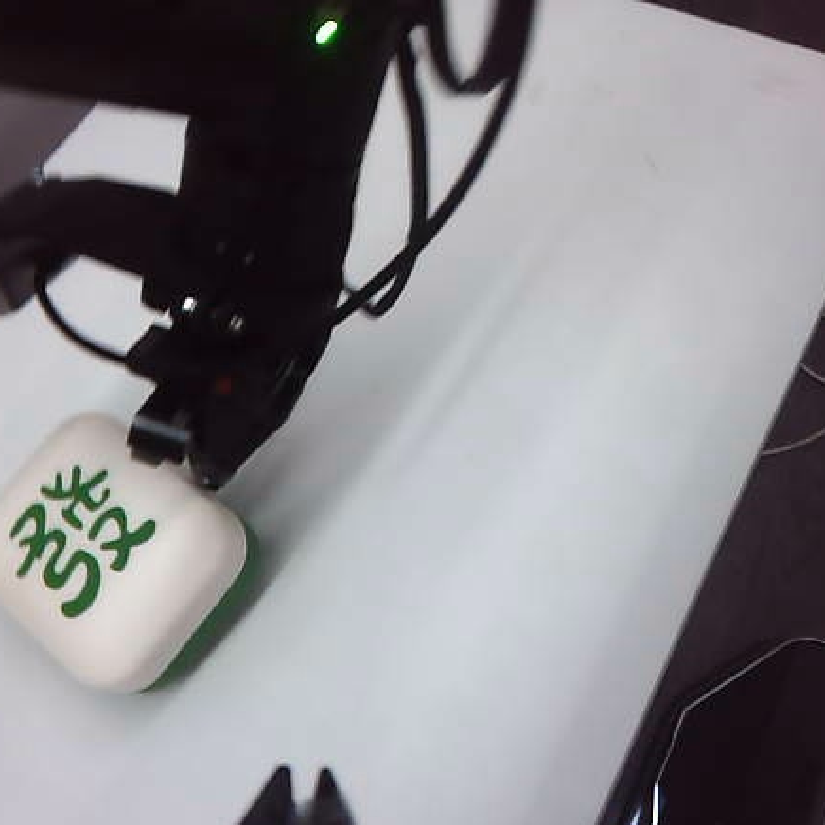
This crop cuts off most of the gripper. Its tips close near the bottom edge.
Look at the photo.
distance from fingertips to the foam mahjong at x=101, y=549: 0.26 m
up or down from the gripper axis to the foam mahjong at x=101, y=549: down
